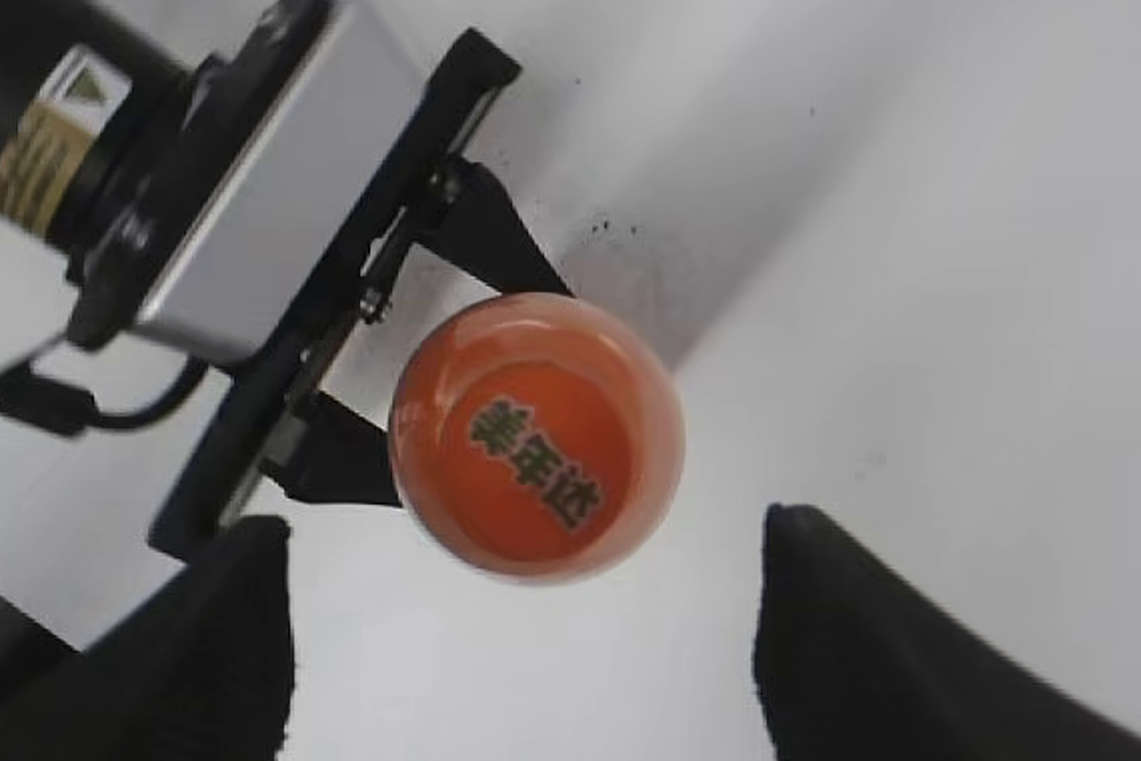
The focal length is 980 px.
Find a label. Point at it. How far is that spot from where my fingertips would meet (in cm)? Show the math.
Where the fingertips would meet: pixel (529, 591), depth ~ 12.1 cm
Label: pixel (83, 95), depth ~ 23.4 cm
Ahead = object depth - fingertip depth = 23.4 - 12.1 = 11.3 cm
Right of the fingertips ~ -10.7 cm
Down from the fingertips ~ -9.4 cm
Distance = sqrt(ahead**2 + right**2 + down**2) = sqrt(11.3**2 + (-10.7)**2 + (-9.4)**2) = 18.2 cm
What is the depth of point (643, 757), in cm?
39.6
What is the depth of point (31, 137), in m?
0.232
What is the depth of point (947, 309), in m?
0.384
